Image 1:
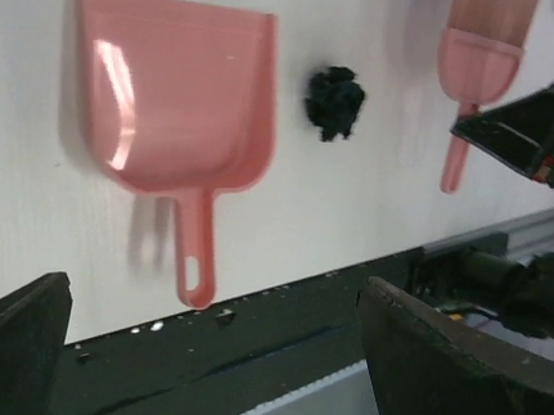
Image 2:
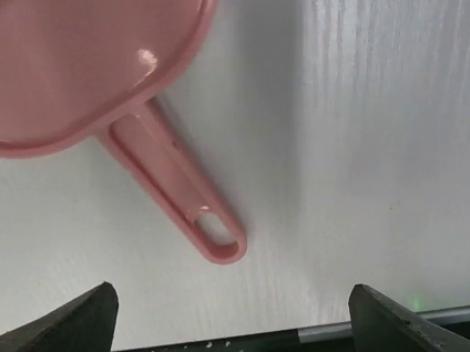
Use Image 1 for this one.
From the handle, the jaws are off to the right as seen in the photo.
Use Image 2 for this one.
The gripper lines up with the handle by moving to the left.
